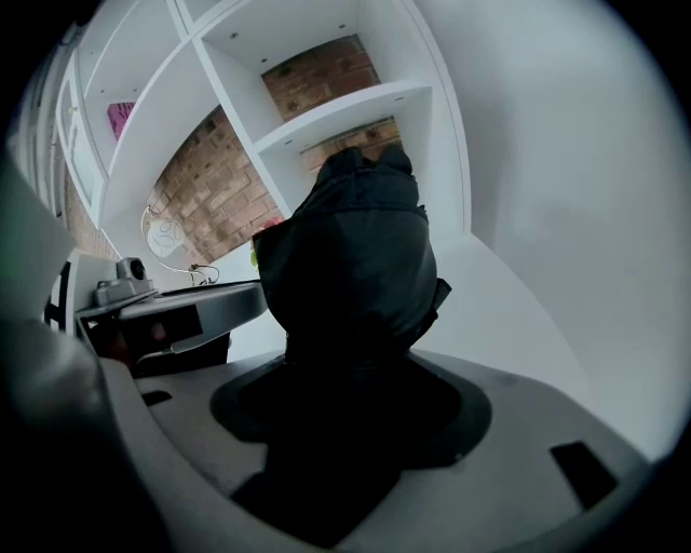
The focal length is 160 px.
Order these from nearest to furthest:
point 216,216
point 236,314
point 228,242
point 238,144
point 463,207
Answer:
point 236,314 → point 463,207 → point 238,144 → point 216,216 → point 228,242

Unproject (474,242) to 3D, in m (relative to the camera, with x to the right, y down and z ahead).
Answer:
(0.225, -0.050, 0.241)

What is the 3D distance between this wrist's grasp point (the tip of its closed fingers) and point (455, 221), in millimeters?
296

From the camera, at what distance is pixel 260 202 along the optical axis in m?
0.54

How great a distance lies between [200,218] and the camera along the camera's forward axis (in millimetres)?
560

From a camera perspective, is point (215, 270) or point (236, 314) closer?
point (236, 314)

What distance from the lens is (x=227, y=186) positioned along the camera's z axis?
0.49 meters

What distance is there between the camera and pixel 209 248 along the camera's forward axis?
66.2cm

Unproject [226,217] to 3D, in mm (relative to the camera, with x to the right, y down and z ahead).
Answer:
(-499, -222, 569)

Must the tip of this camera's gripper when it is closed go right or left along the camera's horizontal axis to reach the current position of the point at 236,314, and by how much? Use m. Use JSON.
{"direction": "left", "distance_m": 0.072}

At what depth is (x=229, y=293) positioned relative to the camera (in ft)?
0.32

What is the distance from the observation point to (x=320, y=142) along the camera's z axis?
40.7cm

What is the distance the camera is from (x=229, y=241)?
2.101ft

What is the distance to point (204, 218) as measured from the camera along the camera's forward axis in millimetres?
561

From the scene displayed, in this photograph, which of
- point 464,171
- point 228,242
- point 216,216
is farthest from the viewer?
point 228,242

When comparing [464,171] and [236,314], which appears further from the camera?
[464,171]

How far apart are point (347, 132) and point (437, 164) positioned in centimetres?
32.4

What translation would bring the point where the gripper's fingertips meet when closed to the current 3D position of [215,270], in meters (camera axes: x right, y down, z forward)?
(-0.553, -0.055, 0.481)

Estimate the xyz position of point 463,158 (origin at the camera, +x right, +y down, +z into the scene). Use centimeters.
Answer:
(17.6, -17.0, 18.3)

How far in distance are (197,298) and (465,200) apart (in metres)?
0.35

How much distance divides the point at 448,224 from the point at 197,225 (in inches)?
37.14

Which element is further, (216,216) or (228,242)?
(228,242)

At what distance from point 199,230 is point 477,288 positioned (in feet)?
3.22

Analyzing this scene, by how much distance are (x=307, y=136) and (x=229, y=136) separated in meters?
0.41

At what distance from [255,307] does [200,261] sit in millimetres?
940

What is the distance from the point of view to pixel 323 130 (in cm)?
24.3
